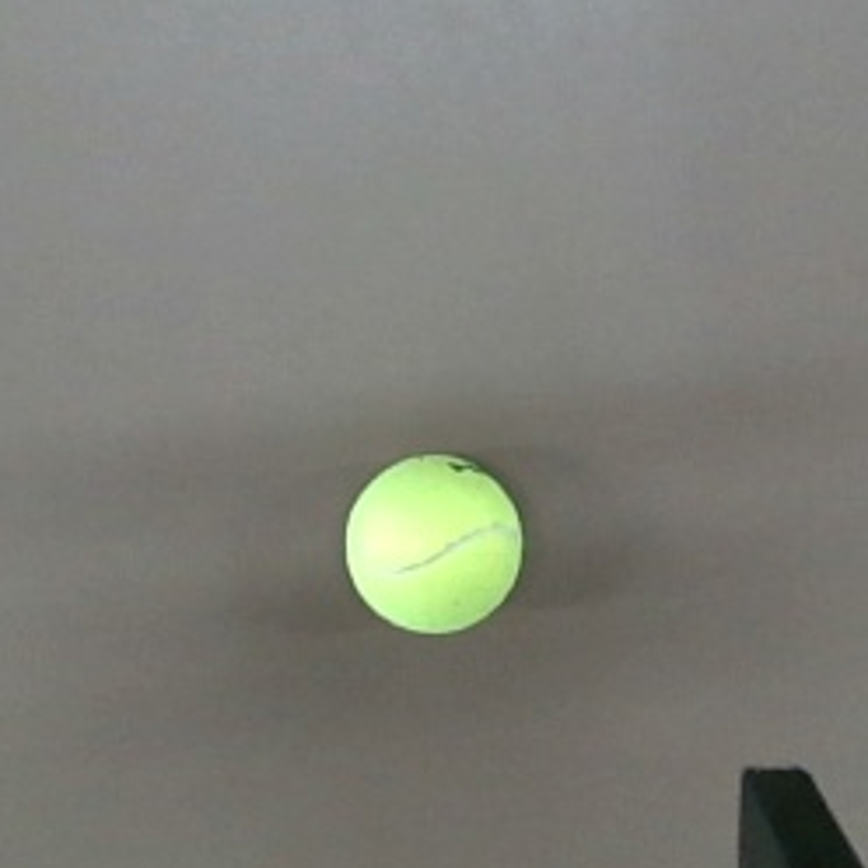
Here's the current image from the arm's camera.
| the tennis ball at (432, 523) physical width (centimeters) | 6.8 |
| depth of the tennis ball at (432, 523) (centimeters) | 52.7 |
